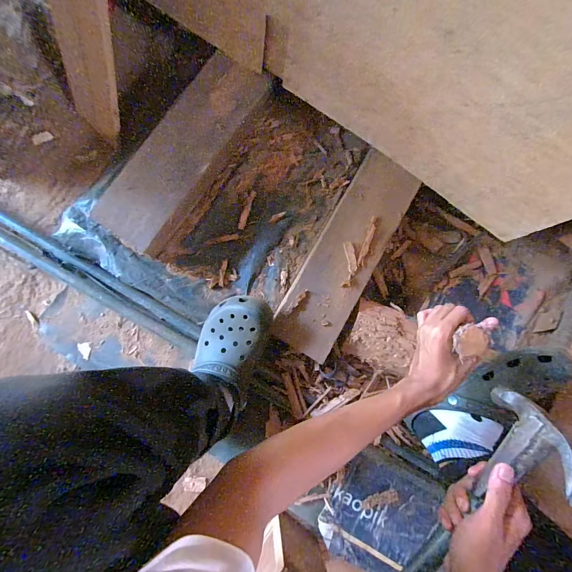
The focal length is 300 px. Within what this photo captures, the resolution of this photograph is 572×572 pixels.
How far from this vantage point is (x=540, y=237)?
63.7 centimetres

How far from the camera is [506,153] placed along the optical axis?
17.12 inches

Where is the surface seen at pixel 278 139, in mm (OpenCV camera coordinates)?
(-16, -299, 620)

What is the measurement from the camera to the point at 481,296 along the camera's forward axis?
0.656 m

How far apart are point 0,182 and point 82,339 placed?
350 millimetres

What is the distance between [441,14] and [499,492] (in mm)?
521

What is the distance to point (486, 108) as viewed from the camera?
1.319 feet

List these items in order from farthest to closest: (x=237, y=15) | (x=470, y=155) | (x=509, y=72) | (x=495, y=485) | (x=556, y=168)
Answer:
(x=237, y=15)
(x=470, y=155)
(x=556, y=168)
(x=509, y=72)
(x=495, y=485)

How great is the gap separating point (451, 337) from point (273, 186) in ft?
1.389

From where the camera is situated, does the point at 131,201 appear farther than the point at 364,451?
No

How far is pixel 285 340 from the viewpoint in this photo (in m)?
0.539

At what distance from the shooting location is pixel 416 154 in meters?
0.523

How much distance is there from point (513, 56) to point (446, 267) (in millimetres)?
389

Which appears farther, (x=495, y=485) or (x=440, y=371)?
(x=440, y=371)

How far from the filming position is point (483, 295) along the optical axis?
657 mm

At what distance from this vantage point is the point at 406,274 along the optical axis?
636 mm

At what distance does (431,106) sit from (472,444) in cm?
52.5

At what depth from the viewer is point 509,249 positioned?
0.651m

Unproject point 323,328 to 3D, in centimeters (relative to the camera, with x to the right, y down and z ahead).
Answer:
(6.9, 7.7, 55.1)

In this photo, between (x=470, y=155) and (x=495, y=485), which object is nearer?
(x=495, y=485)

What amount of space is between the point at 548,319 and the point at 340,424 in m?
0.579

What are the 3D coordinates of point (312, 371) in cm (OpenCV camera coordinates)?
(5.1, 16.1, 57.3)

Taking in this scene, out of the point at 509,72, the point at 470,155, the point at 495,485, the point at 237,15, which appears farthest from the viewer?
the point at 237,15
